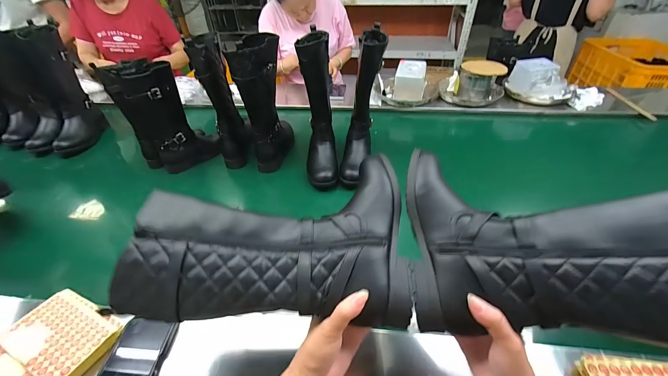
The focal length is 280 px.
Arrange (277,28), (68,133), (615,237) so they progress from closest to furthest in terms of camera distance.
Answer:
(615,237), (68,133), (277,28)

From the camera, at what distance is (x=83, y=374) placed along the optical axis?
16.01 inches

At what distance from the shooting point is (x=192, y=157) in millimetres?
858

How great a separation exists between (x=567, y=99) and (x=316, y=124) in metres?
0.992

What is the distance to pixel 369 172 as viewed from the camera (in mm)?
425

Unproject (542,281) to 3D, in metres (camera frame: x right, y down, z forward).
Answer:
(0.219, 0.098, 0.297)

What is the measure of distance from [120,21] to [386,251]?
1.633m

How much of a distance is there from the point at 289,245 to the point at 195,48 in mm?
540

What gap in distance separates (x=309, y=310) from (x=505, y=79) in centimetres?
122.4

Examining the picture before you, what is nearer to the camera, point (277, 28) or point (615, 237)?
point (615, 237)

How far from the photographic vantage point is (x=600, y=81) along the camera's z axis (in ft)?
5.295

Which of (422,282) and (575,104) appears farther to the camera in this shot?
(575,104)

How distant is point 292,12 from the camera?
1.118 m

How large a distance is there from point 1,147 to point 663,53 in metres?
3.149

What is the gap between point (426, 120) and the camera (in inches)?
47.95

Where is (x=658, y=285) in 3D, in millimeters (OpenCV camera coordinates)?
(312, 93, 272)

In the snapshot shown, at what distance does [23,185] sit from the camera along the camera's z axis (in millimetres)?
979

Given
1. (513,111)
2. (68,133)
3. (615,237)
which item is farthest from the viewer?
(513,111)

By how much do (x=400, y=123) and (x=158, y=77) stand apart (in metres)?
0.855

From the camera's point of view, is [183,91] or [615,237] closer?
[615,237]

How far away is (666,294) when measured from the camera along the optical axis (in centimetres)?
26.9

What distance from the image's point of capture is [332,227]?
369 millimetres

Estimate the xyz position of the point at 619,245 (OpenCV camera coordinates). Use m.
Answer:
(0.293, 0.059, 0.290)
